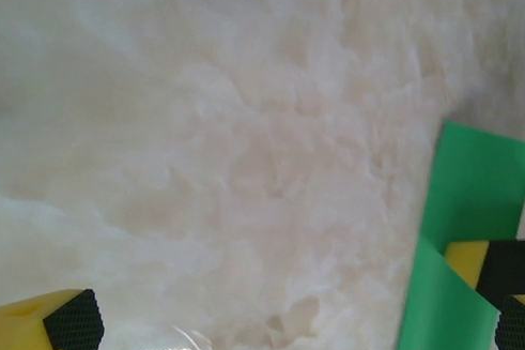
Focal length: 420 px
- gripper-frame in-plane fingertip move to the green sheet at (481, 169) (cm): 14 right / 7 down
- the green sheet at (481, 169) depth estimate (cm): 32
